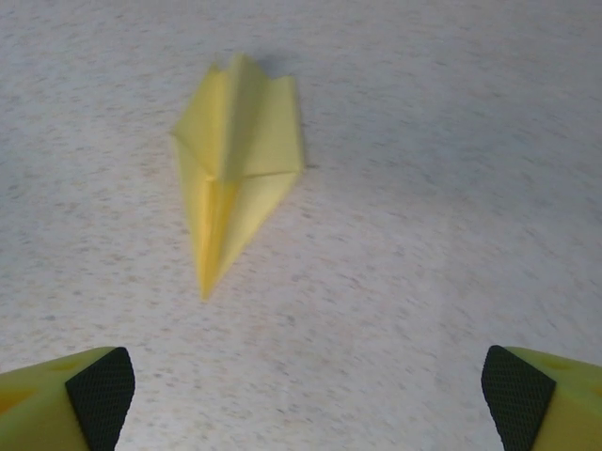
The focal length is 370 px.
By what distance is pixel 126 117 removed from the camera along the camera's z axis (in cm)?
32.5

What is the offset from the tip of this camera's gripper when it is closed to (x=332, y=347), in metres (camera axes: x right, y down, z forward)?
(0.022, 0.057, 0.193)

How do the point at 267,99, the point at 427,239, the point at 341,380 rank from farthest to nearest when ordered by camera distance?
the point at 267,99 → the point at 427,239 → the point at 341,380

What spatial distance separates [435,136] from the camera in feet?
1.067

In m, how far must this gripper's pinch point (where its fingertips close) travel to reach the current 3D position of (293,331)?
0.201

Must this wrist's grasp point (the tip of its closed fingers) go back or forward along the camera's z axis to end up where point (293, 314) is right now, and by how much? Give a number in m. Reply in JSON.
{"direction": "forward", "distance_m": 0.198}

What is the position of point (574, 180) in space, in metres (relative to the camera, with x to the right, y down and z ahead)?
(0.237, -0.042, 0.318)

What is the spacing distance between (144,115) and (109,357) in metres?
0.292

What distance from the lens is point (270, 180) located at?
1.021ft

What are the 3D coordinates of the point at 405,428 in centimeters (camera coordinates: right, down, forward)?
(7.8, 15.0, 27.4)

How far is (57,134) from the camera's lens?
32.1cm

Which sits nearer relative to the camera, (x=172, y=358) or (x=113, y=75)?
(x=172, y=358)

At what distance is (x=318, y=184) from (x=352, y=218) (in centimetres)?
4.1

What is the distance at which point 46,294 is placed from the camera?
29.2 cm

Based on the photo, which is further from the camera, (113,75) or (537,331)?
(113,75)

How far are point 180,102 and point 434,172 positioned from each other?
233mm

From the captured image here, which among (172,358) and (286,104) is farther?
(286,104)

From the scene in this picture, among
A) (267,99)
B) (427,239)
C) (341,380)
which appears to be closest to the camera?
(341,380)

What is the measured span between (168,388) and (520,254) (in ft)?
0.988

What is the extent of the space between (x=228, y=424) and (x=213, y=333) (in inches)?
2.66

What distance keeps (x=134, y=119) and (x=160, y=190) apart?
0.236ft

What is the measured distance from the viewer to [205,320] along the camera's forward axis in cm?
28.9

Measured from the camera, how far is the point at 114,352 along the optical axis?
0.086 meters

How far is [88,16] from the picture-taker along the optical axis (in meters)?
0.347

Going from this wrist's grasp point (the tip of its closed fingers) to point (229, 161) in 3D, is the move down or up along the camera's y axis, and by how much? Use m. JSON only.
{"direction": "up", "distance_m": 0.087}

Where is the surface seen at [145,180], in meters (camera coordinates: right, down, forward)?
(-0.134, -0.041, 0.313)

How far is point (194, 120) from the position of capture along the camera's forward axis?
30.2 cm
